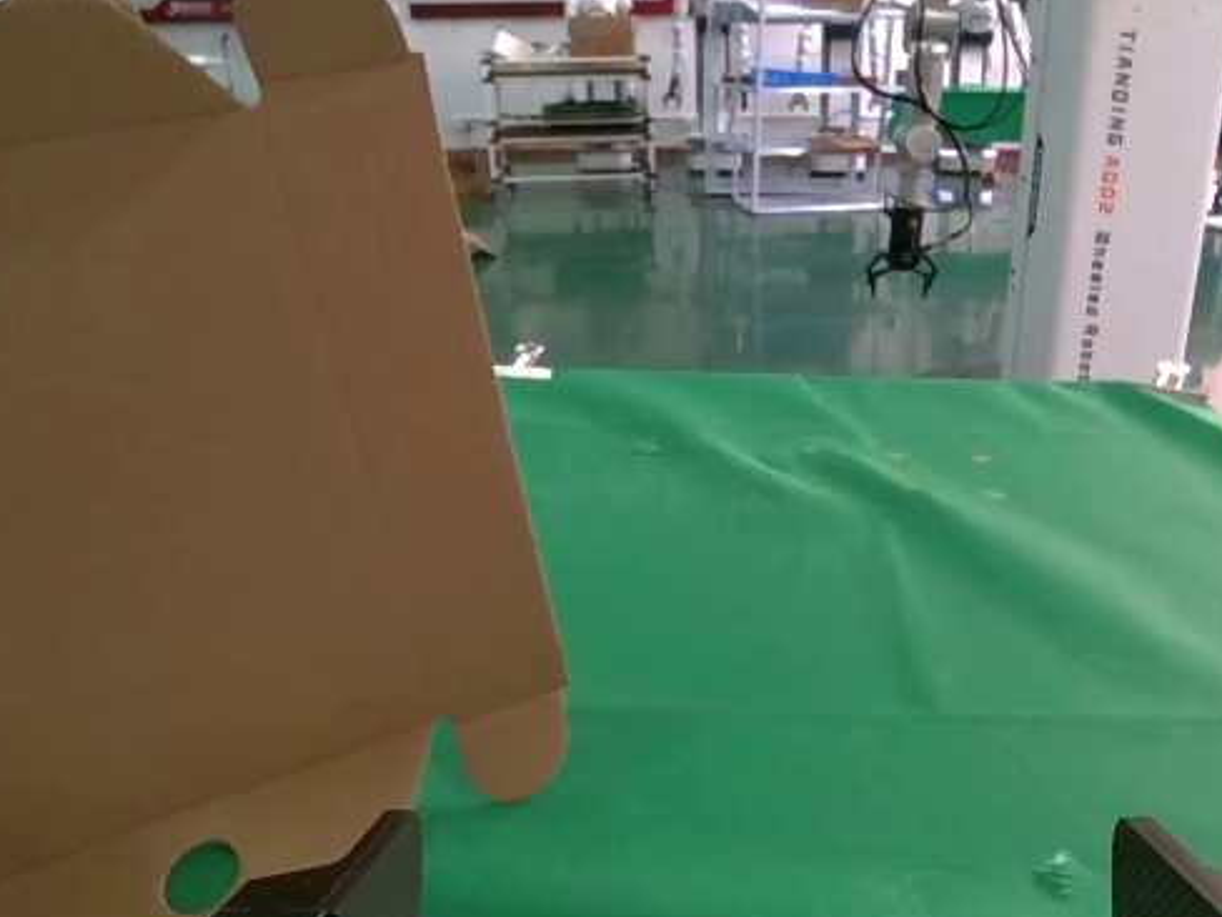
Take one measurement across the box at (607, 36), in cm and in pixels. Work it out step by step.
Physical size ≈ 20.2 cm
Edges: (572, 36), (637, 36)
Apparent size = 637 − 572 = 65 px
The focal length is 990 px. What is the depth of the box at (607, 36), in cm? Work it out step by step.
Distance = focal length × physical size ÷ apparent size = 990 × 20.2 ÷ 65 = 307.7 cm
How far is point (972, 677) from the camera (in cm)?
44.3
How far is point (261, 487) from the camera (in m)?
0.338
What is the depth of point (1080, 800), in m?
0.376
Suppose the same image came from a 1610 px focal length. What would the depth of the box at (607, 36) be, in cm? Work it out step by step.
Distance = focal length × physical size ÷ apparent size = 1610 × 20.2 ÷ 65 = 500.3 cm
